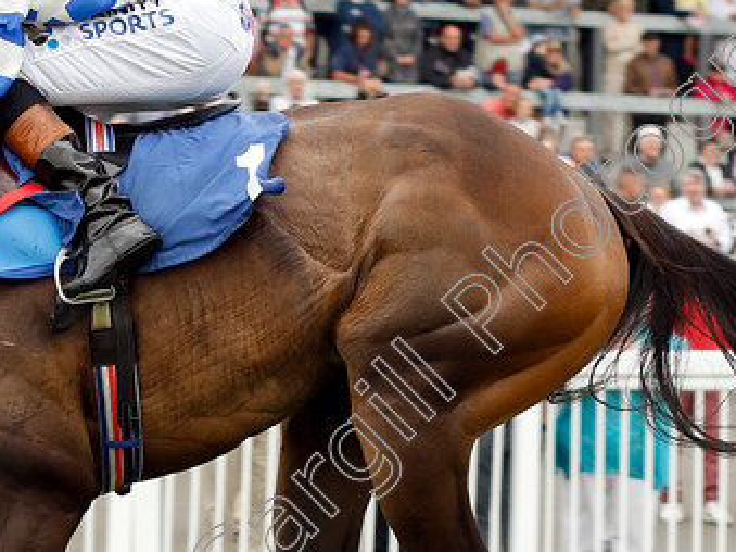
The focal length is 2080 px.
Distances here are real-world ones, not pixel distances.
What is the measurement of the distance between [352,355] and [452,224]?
1.21 ft

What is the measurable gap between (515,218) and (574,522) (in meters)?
4.40

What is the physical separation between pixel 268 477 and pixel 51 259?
15.3 feet

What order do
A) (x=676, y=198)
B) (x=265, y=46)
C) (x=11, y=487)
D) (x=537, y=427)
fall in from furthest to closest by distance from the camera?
(x=265, y=46) > (x=676, y=198) > (x=537, y=427) > (x=11, y=487)

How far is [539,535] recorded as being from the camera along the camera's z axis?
915cm

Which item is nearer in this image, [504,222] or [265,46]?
[504,222]

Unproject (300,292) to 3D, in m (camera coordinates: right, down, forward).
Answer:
(-0.15, 0.04, 4.54)

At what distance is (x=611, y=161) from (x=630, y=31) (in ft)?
14.5

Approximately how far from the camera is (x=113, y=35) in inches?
179

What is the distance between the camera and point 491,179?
471cm

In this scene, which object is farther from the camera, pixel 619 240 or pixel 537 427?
pixel 537 427

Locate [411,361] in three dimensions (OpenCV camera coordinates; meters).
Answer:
(0.10, 0.19, 4.60)

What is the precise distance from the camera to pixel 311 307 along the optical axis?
4.55 metres

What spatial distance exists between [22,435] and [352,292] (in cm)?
81

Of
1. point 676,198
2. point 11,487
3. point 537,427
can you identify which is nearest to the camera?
point 11,487

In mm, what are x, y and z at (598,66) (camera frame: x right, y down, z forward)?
(1734, -1582, 15967)

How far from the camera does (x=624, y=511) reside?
8816 mm

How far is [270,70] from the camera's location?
47.1 feet

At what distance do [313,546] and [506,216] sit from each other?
91 cm

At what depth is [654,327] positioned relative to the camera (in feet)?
16.7

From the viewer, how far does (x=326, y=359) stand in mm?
4642

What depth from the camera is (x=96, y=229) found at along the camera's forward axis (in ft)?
14.1

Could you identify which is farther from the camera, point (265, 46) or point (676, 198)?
point (265, 46)
